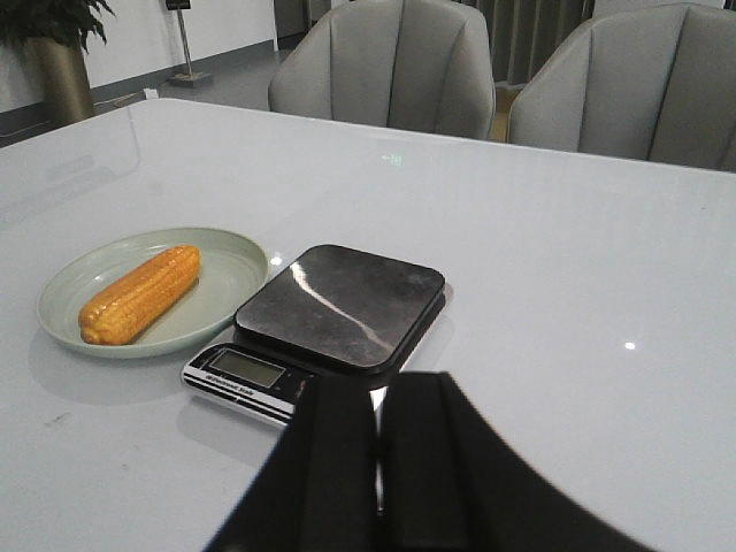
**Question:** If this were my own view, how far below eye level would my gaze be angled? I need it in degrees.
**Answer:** 32

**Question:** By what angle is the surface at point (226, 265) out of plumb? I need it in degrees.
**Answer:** 80

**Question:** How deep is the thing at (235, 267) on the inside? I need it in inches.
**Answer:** 0.9

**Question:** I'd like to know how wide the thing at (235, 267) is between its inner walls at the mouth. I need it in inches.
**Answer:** 7.6

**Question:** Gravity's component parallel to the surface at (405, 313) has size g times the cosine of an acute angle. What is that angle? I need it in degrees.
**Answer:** 90

